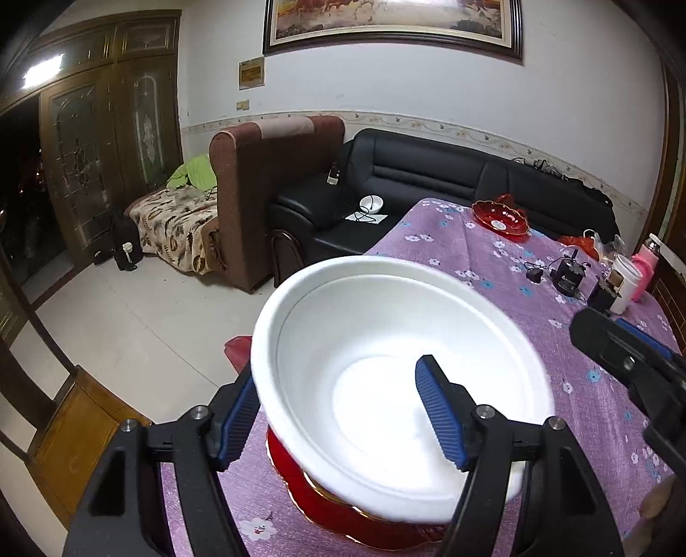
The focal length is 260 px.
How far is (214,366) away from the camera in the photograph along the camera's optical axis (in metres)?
1.106

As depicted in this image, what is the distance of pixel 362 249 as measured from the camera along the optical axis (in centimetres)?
118.1

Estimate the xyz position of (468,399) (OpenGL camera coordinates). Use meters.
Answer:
(0.045, -0.040, -0.080)

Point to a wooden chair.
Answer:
(73, 432)

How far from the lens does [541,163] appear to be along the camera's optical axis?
1148mm

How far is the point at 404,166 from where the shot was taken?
1403 mm

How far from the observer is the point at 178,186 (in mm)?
2004

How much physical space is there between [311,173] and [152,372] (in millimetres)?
1444

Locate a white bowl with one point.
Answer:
(386, 377)

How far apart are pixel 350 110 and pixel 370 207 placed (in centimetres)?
81.8

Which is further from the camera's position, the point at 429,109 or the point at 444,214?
the point at 429,109

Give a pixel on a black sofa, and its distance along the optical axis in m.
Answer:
[428, 184], 1.374 m

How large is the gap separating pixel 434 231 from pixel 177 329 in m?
1.390

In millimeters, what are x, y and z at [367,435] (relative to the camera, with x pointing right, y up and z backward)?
(11, -66, -106)

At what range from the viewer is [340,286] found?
0.480 feet

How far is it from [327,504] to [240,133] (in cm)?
123.7

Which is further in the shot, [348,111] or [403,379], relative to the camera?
[348,111]

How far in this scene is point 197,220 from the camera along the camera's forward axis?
1.389 metres

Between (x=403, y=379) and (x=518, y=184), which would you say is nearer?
(x=403, y=379)

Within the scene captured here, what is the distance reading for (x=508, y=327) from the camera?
5.48 inches
